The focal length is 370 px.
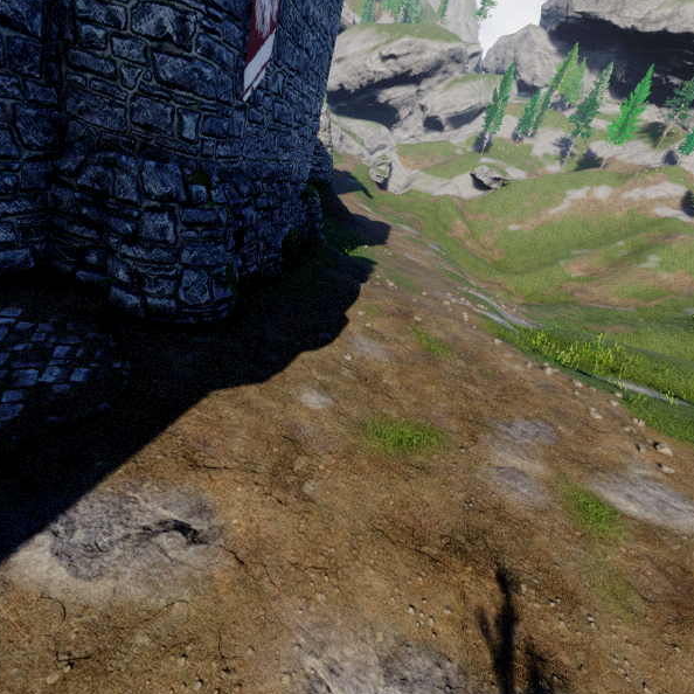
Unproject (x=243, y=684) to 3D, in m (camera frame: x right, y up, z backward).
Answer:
(-0.83, -2.70, -3.06)

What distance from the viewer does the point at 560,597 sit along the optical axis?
4.59 metres

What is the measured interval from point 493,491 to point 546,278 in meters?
54.7

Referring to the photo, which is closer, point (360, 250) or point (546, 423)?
point (546, 423)

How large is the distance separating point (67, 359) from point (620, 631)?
8333 mm

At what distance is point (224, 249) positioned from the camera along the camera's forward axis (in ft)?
26.3

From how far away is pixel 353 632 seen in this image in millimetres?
3627

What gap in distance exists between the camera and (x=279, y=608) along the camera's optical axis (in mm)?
3608

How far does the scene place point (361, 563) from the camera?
426 centimetres

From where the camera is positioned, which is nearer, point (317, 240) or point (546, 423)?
point (546, 423)

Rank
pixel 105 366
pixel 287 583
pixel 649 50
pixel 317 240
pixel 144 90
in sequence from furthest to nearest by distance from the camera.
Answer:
pixel 649 50, pixel 317 240, pixel 144 90, pixel 105 366, pixel 287 583

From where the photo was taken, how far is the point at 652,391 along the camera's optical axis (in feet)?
42.6

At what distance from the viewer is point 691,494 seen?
695 cm

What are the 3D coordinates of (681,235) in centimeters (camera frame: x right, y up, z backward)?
(4872, 1627, -5291)

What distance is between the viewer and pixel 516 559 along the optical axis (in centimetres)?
493

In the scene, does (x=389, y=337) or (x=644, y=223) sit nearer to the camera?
(x=389, y=337)

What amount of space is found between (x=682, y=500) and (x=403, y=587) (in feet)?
20.1

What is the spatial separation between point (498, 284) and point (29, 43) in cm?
5162

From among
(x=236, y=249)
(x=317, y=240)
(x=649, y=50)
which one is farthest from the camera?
(x=649, y=50)

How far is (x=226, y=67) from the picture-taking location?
746cm

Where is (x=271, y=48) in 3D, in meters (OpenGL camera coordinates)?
(-1.80, 7.16, -8.92)

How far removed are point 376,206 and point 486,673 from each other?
58707mm

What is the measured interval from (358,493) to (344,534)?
0.68m
